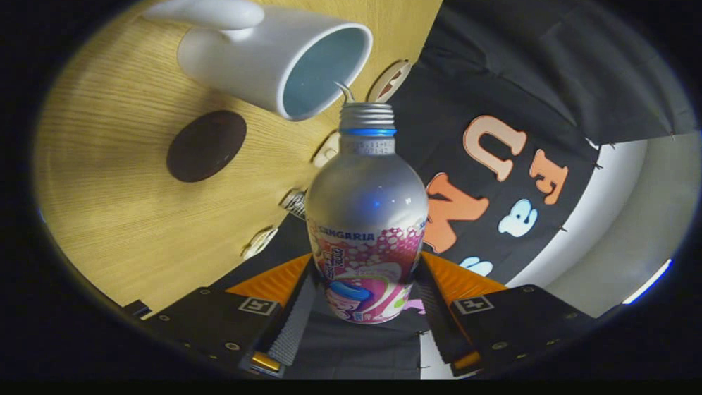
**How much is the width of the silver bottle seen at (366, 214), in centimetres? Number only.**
6.2

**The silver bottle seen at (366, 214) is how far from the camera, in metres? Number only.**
0.098

